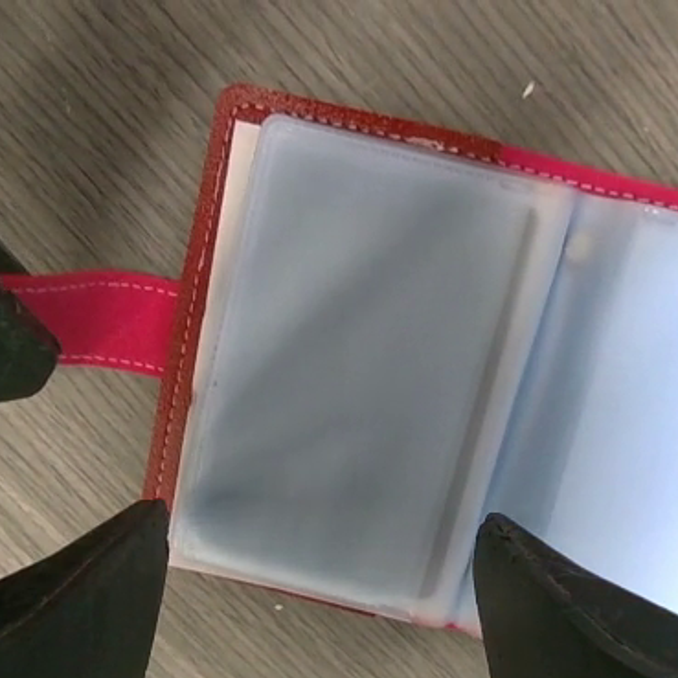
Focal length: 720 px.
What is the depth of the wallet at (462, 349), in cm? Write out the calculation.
True size ≈ 10.2 cm
Edge pixels: (398, 618), (511, 148)
Size in pixels = √((511 − 398)² + (618 − 148)²) = 483 px
Distance = focal length × true size / size in pixels = 720 × 10.2 / 483 = 15.2 cm
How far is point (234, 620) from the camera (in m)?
0.171
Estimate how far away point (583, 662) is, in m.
0.086
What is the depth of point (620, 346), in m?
0.145
